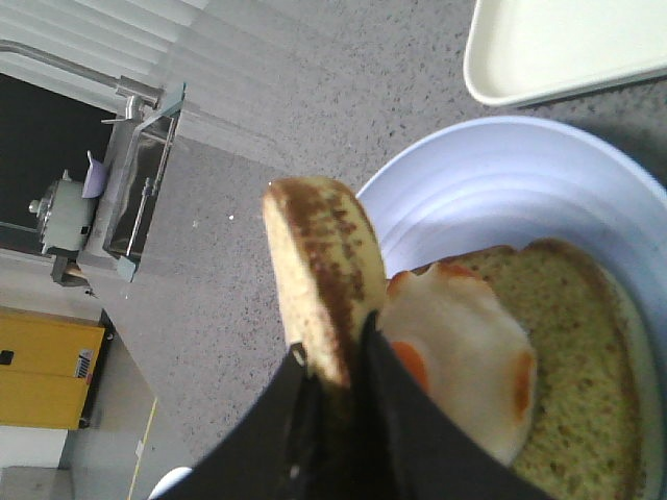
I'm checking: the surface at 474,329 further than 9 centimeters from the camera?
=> yep
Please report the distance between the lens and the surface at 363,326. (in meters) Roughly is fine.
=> Somewhere near 0.10 meters.
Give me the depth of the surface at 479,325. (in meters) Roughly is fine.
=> 0.17 meters from the camera.
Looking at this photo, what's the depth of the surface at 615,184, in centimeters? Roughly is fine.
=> It's about 16 centimeters away.
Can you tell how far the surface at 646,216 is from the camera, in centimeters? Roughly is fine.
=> Somewhere near 15 centimeters.
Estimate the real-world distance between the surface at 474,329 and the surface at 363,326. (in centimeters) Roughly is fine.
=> Approximately 9 centimeters.
